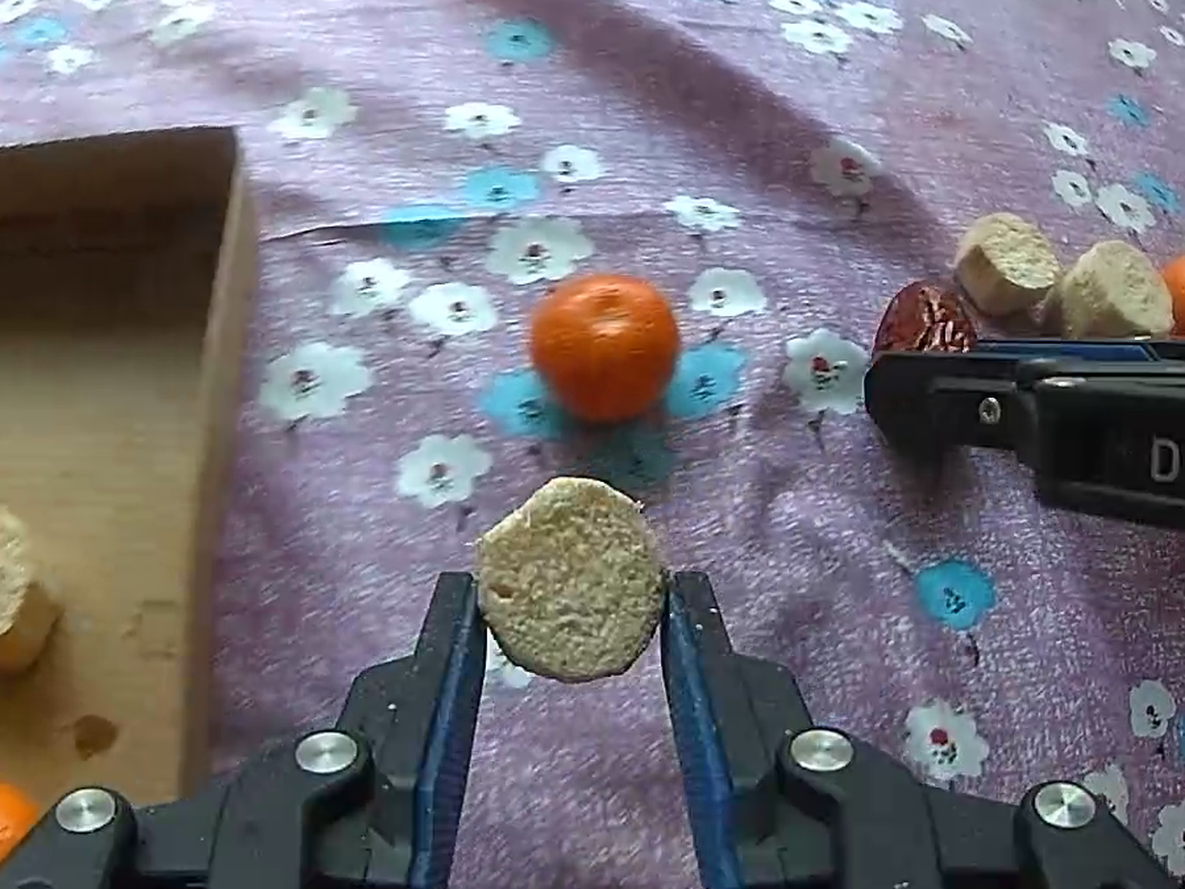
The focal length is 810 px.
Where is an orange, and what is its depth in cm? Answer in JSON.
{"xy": [602, 332], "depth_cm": 17.4}
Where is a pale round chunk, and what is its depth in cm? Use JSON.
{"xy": [565, 576], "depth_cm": 11.3}
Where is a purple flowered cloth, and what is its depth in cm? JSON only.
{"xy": [522, 23], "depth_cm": 26.8}
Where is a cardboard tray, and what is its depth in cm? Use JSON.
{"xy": [24, 325], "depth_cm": 18.9}
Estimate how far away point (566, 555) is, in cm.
11.4
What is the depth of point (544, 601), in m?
0.111
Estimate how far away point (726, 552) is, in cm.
17.4
